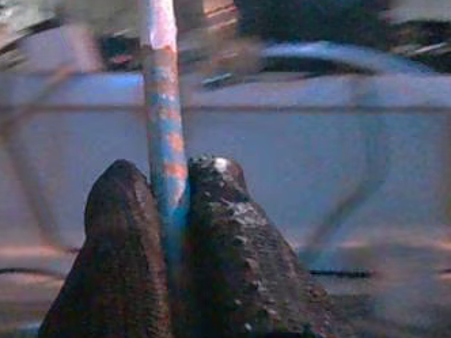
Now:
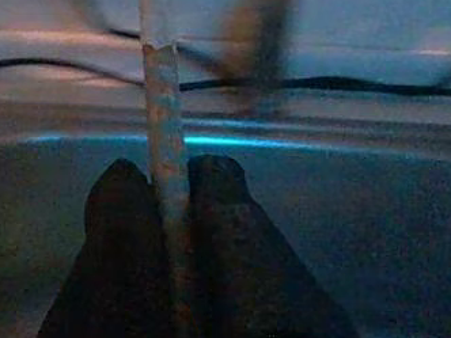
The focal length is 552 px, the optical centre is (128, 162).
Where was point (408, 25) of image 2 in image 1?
hidden
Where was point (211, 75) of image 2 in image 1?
hidden
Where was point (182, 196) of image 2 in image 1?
on the gripper
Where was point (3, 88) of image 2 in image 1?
out of view
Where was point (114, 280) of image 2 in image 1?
on the gripper
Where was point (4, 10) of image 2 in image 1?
out of view
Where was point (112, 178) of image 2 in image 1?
on the gripper
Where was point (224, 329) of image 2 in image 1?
on the gripper
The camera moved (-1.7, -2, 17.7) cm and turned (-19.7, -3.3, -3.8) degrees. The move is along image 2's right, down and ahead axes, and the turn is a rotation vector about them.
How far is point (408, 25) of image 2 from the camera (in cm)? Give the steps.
Match in image 1: hidden, so can't triangulate
Depth by eye ≈ 41.6 cm
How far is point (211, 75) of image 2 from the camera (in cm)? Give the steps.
Match in image 1: hidden, so can't triangulate
Depth by eye ≈ 41.3 cm
